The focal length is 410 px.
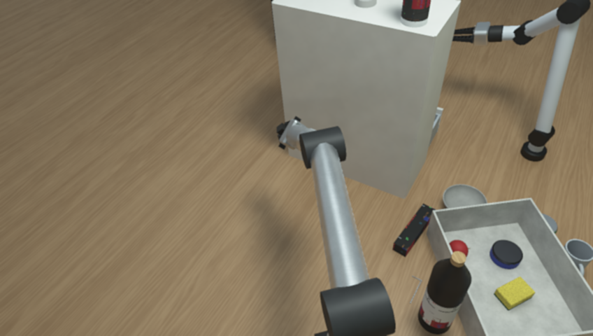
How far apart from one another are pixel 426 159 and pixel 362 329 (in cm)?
105.3

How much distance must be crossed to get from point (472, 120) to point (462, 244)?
668mm

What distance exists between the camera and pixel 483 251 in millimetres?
1252

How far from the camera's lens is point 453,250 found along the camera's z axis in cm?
120.6

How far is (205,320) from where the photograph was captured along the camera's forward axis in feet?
3.824

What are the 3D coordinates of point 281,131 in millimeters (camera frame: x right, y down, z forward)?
(-42, -101, 1153)

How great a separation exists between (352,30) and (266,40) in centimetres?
123.4

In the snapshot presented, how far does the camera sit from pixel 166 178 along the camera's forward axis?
1.562 metres

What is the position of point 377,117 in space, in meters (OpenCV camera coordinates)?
(0.243, -0.151, 1.241)

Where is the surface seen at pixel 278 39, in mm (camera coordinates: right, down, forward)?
(-54, -387, 1244)

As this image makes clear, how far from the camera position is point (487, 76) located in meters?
1.871

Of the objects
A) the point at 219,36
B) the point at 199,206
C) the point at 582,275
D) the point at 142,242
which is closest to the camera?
the point at 582,275

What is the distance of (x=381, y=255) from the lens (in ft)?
4.171

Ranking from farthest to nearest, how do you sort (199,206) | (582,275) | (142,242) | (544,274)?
(199,206)
(142,242)
(544,274)
(582,275)

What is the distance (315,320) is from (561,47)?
3.530 ft

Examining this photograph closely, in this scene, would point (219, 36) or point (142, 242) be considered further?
point (219, 36)

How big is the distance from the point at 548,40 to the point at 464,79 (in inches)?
22.18

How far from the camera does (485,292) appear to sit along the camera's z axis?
1.161 metres

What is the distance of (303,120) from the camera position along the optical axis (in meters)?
1.425

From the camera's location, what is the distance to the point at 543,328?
3.553 ft

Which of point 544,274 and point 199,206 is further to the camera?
point 199,206

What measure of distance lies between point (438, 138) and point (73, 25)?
2.254 meters
